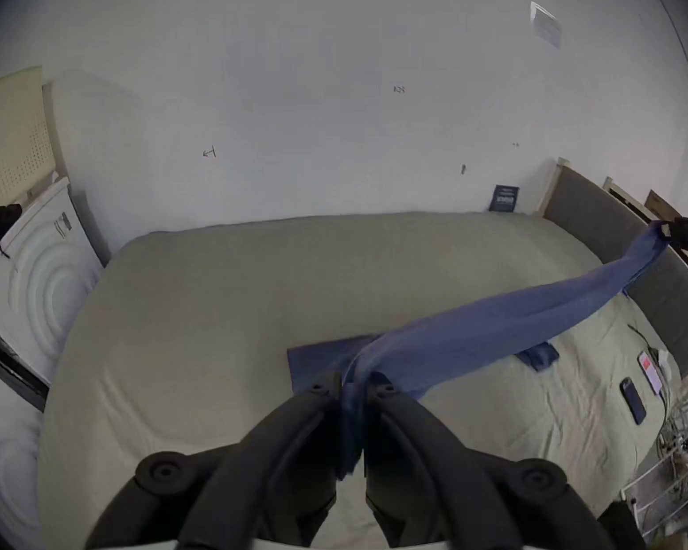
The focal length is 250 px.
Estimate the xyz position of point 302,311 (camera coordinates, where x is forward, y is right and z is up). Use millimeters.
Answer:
(565, -94, -84)

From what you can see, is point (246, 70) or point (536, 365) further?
point (246, 70)

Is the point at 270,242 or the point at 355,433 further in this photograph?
the point at 270,242

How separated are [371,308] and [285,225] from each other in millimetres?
461

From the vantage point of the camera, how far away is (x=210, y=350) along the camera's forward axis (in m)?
0.470

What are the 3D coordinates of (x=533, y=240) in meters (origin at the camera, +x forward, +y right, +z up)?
(0.854, 0.794, 0.144)

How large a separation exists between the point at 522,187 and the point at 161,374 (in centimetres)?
156.2

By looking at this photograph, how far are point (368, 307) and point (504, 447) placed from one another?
0.422 m

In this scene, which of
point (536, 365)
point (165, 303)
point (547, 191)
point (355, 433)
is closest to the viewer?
point (355, 433)

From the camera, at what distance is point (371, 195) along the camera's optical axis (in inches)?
37.02

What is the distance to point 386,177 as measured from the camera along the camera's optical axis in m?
0.897

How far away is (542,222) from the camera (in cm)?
99.6

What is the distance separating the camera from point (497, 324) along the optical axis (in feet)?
0.580

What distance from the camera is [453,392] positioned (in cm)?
42.0

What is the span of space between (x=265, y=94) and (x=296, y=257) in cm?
53.1

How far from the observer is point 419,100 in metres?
0.711

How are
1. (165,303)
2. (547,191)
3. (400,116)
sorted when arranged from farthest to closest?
(547,191), (400,116), (165,303)

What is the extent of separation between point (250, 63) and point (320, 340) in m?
0.813

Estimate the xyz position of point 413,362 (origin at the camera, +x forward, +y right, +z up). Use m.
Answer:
(0.145, 0.042, -0.054)

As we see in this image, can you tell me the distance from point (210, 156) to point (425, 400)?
93.4 cm

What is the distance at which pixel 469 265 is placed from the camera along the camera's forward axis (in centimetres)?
71.1

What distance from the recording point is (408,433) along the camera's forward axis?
6.6 cm

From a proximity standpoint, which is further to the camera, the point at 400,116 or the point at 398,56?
the point at 400,116
